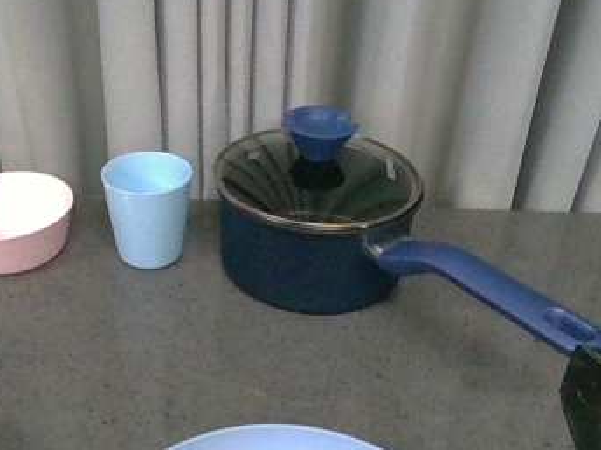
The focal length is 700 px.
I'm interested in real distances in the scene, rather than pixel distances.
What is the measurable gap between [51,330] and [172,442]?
0.489ft

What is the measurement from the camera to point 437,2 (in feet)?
2.083

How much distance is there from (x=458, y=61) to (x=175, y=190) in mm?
309

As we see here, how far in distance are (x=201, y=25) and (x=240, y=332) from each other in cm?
27.4

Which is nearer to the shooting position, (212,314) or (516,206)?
(212,314)

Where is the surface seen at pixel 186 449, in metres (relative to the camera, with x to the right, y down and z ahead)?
(-0.066, 0.129, 0.396)

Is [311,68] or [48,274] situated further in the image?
[311,68]

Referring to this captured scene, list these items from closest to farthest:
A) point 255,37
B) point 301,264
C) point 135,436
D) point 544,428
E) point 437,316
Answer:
point 135,436
point 544,428
point 301,264
point 437,316
point 255,37

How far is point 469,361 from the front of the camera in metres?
0.531

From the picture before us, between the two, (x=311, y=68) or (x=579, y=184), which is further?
(x=579, y=184)

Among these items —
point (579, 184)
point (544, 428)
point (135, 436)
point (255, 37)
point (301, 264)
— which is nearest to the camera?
point (135, 436)

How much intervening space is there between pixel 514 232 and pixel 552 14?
21.1cm

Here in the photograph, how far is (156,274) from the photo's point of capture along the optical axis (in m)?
0.597

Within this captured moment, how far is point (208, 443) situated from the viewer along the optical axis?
40.3 cm

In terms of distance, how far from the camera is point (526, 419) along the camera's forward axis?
0.486 m

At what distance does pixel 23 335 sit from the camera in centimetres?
51.0

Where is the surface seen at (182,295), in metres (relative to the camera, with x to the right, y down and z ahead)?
(-0.099, 0.059, 0.574)

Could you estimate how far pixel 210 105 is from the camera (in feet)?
2.133

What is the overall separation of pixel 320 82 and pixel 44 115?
10.50 inches

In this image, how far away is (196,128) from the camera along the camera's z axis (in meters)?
0.666

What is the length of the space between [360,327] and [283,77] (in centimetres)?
24.2

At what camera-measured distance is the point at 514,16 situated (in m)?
0.626

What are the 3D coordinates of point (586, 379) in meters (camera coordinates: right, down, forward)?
(0.039, 0.021, 0.101)
